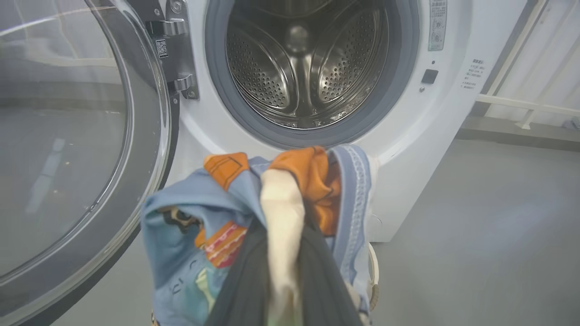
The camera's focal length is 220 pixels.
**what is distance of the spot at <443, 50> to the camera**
32.8 cm

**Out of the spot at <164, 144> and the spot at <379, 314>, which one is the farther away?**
the spot at <379, 314>

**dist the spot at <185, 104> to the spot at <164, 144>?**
15.7 cm

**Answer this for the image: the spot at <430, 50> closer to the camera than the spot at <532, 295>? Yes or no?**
yes

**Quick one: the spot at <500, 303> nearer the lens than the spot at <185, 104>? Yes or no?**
no

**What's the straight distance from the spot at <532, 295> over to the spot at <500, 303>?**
10.6 cm

